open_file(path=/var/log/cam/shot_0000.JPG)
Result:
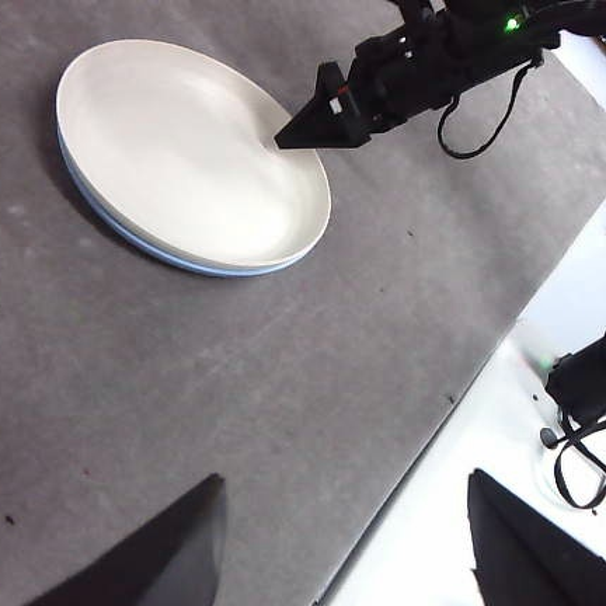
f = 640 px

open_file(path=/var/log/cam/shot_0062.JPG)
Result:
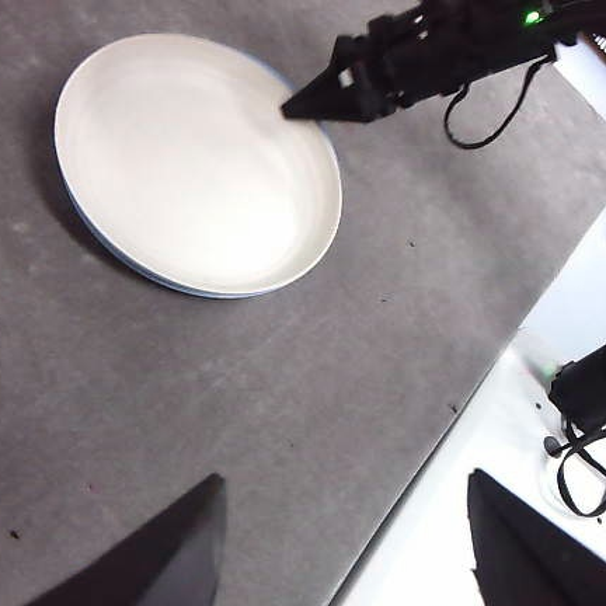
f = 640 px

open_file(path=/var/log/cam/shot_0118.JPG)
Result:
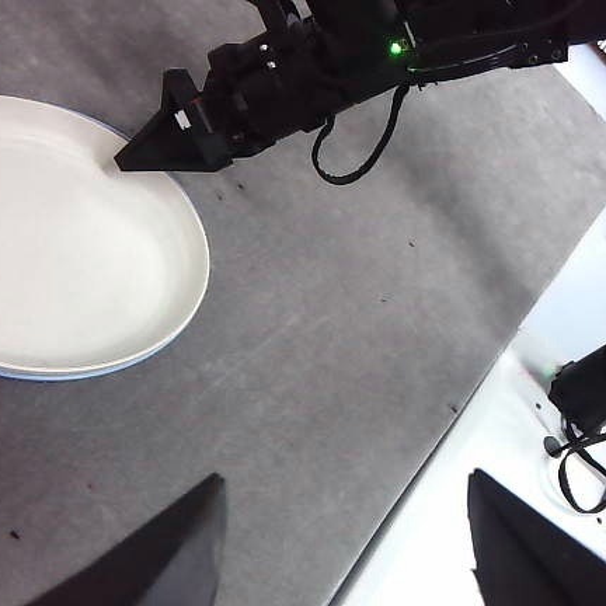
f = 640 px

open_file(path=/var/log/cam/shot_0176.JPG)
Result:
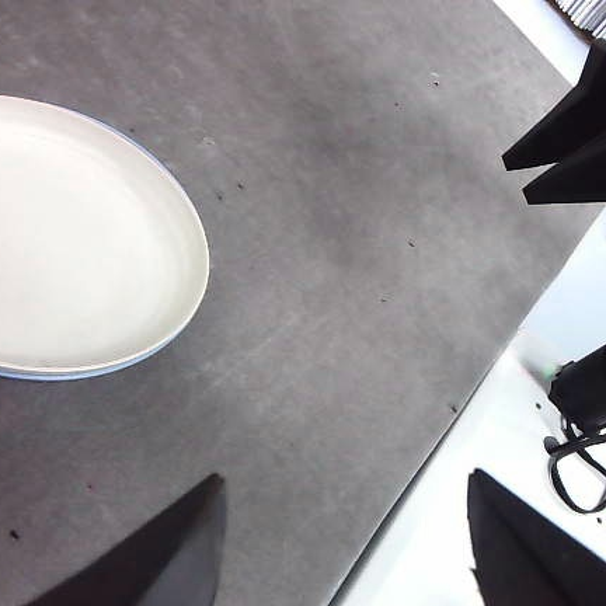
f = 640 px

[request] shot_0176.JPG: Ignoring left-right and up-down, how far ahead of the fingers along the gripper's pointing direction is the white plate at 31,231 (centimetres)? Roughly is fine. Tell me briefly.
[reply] I'd say 29 centimetres.
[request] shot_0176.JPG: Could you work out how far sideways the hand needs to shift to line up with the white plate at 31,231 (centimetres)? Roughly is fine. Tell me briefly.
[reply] 20 centimetres left or so.
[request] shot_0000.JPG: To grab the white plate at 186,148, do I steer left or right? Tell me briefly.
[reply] That's left.
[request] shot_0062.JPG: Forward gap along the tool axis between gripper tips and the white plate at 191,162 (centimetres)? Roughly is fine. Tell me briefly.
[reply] Roughly 41 centimetres.
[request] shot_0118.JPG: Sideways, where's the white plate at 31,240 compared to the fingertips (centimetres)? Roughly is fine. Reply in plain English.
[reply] 20 centimetres left to line up with the white plate at 31,240.
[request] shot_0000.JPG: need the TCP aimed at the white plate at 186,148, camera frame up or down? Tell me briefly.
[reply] Move the hand up.
